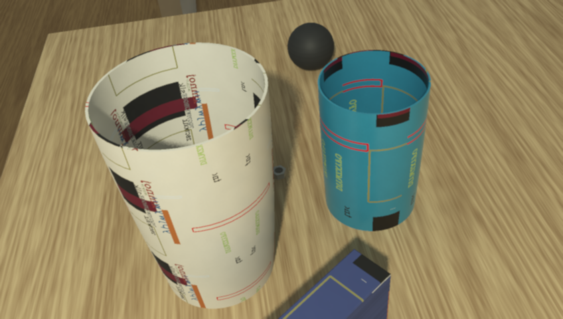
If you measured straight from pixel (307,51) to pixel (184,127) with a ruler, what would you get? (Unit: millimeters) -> 188 millimetres
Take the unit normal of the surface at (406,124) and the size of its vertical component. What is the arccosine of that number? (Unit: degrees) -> 90°
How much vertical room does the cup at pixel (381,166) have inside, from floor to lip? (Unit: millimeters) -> 97 millimetres
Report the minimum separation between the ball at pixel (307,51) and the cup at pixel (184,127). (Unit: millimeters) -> 172 millimetres
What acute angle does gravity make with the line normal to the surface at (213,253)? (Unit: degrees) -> 86°
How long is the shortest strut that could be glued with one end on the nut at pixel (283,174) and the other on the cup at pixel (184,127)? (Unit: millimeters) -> 46 millimetres
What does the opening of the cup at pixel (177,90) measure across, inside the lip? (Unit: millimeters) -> 87 millimetres
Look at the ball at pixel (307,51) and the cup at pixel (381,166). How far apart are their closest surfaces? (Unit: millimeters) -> 121 millimetres
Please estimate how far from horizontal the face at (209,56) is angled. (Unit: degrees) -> 88°
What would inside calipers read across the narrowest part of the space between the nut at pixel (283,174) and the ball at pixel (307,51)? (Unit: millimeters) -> 120 millimetres
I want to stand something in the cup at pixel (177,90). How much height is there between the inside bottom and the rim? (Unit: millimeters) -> 134 millimetres
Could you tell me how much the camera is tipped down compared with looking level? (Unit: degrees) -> 42°
